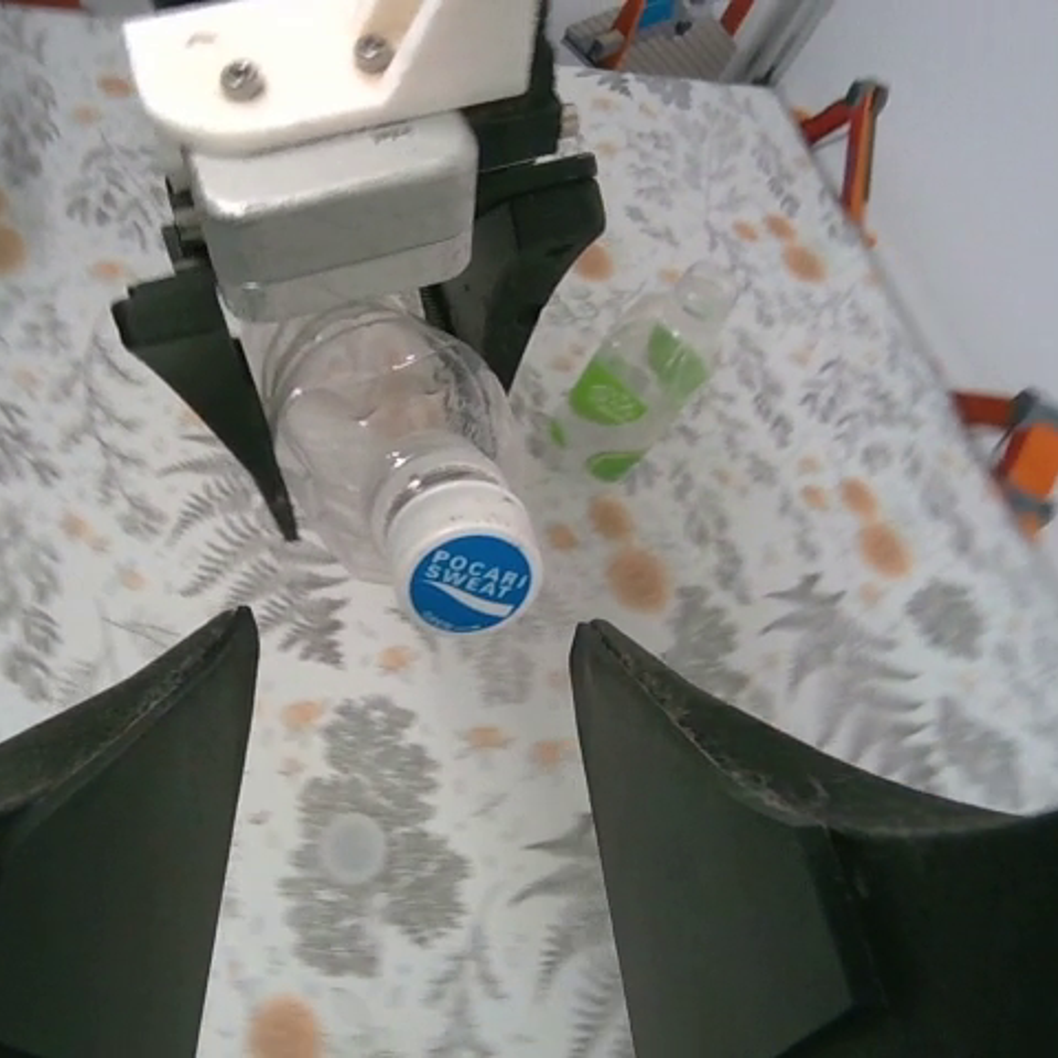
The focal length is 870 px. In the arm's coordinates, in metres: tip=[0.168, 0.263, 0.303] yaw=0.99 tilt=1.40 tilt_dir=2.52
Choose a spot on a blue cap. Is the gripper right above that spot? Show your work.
Blue cap: pixel (472, 580)
Where the gripper would land: (249, 876)
Gap right in the image ≈ 0.015 m
Gap up in the image ≈ 0.018 m
Image right, in the arm's axes = (cos(yaw), sin(yaw)) = (cos(0.99), sin(0.99)) = (0.549, 0.836)
Image up, in the arm's axes = (-sin(yaw), cos(yaw)) = (-0.836, 0.549)
Move = gap right × image right + gap up × image up = 0.015 × (0.549, 0.836) + 0.018 × (-0.836, 0.549) = (-0.007, 0.022) m
New position = tip + move = (0.168, 0.263) + (-0.007, 0.022) = (0.161, 0.285) m
Length of the move = √((-0.007)² + 0.022²) = 0.023 m
Lined up (within 0.02 m)? 0.023 ≥ 0.02, so no
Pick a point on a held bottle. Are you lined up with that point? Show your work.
Held bottle: pixel (633, 389)
Where the gripper would land: (249, 876)
Gap right in the image ≈ 0.167 m
Gap up in the image ≈ 0.236 m
Image right, in the arm's axes = (cos(yaw), sin(yaw)) = (cos(0.99), sin(0.99)) = (0.549, 0.836)
Image up, in the arm's axes = (-sin(yaw), cos(yaw)) = (-0.836, 0.549)
Move = gap right × image right + gap up × image up = 0.167 × (0.549, 0.836) + 0.236 × (-0.836, 0.549) = (-0.106, 0.269) m
New position = tip + move = (0.168, 0.263) + (-0.106, 0.269) = (0.062, 0.532) m
Length of the move = √((-0.106)² + 0.269²) = 0.289 m
Lined up (within 0.02 m)? 0.289 ≥ 0.02, so no
